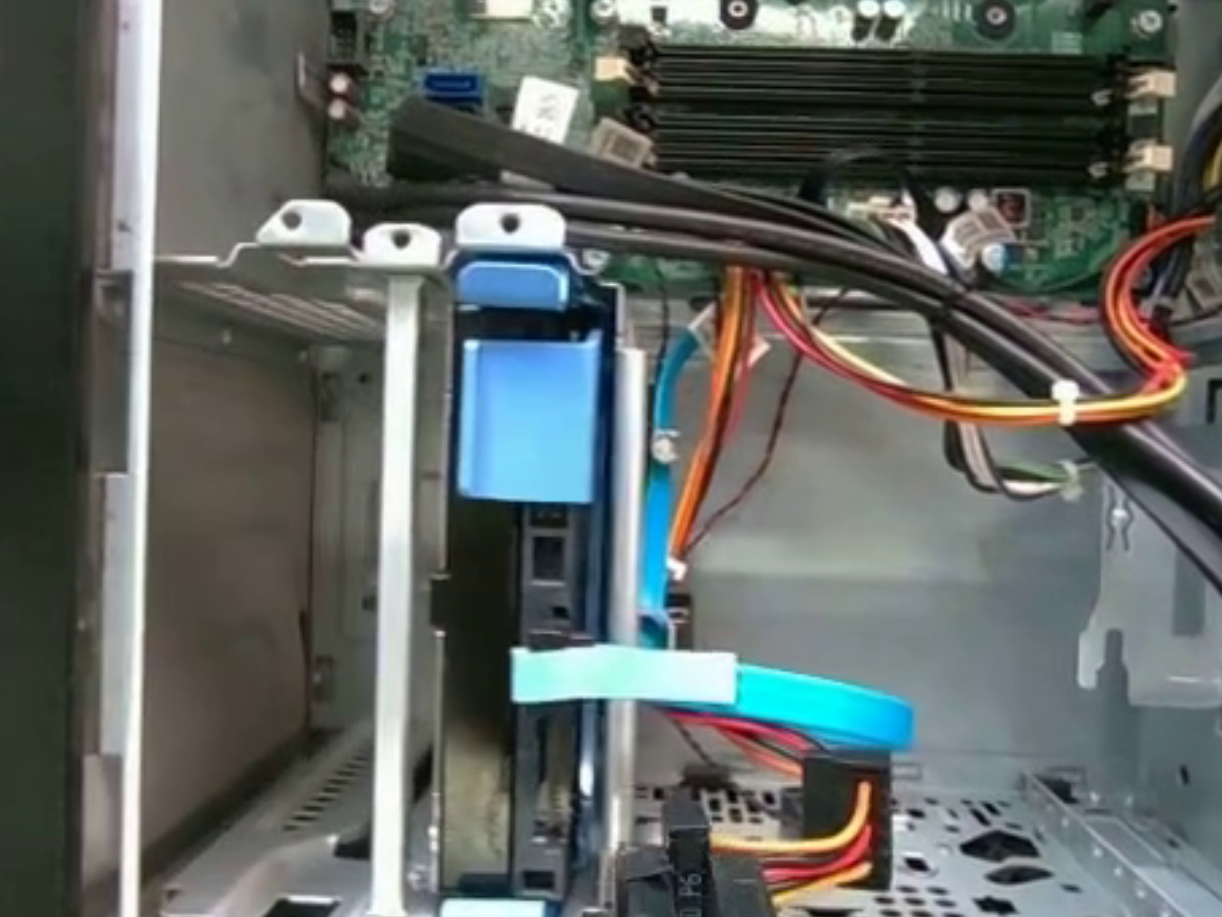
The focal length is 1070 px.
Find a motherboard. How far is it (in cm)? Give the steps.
Position in the image: (880, 1)
Endpoints: (330, 52), (1166, 52)
Apparent size = 1166 - 330 = 836 px
Physical size ≈ 24.4 cm
Distance from the camera = focal length × physical size / apparent size = 1070 × 24.4 / 836 = 31.2 cm
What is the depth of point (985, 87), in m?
0.305
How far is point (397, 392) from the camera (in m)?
0.178
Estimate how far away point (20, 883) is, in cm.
16.1
